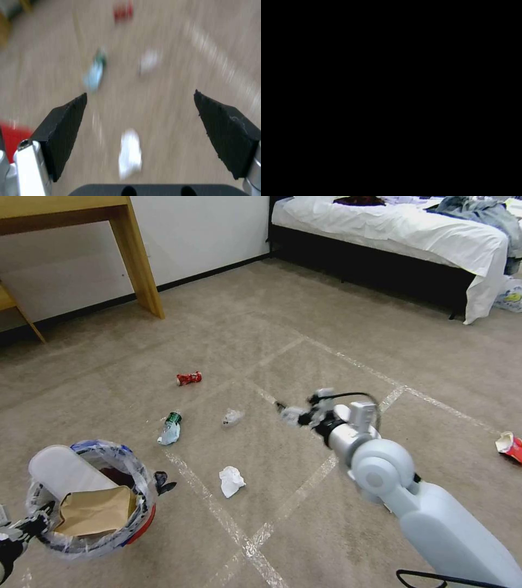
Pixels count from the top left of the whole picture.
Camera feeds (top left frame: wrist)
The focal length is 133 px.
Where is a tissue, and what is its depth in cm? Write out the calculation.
Location: (130, 154)
Opposite edges: (118, 154), (141, 154)
Size in pixels = 141 - 118 = 23 px
Real size ≈ 8.5 cm
Distance from the camera = focal length * real size / size in pixels = 133 * 8.5 / 23 = 49.2 cm
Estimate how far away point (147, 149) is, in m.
0.464
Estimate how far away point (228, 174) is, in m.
0.366
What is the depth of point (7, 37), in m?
1.254
